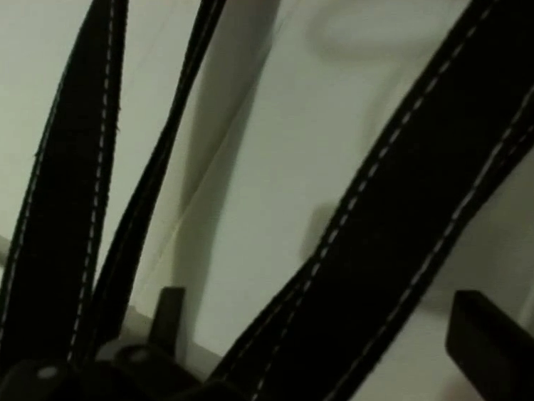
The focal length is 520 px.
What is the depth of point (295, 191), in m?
0.256
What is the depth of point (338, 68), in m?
0.266
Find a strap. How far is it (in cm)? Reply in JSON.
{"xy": [529, 42], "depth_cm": 13.5}
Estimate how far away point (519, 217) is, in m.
0.209
